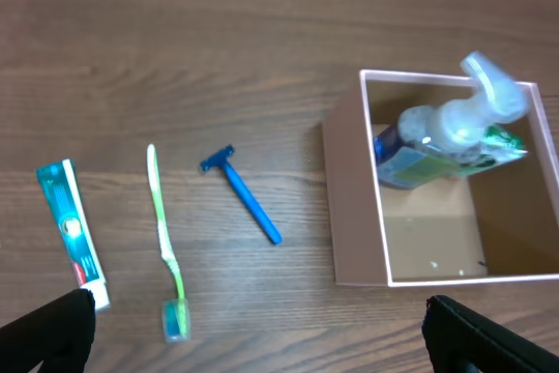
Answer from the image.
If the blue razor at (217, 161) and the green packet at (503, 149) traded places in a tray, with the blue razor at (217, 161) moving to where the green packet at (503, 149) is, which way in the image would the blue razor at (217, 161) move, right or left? right
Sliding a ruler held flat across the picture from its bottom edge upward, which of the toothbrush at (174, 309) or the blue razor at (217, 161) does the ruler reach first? the toothbrush
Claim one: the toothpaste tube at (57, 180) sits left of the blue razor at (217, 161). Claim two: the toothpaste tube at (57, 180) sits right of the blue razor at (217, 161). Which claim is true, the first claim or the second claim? the first claim
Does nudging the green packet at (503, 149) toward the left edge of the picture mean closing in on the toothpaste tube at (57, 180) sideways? yes
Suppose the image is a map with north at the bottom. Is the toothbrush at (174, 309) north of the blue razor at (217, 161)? yes
